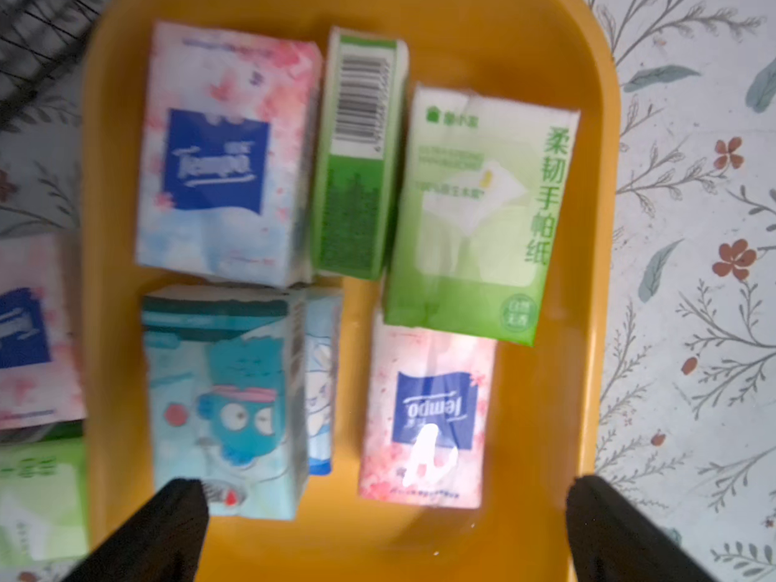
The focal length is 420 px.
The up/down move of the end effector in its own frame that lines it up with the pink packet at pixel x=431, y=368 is 2 cm down.
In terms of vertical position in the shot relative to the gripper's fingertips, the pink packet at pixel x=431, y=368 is further up.
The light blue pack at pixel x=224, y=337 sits 7 cm from the gripper's fingertips.
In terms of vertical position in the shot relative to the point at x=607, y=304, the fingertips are further down.
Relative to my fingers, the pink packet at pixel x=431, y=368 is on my right.
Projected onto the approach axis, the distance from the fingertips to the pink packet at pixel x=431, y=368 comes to 7 cm.
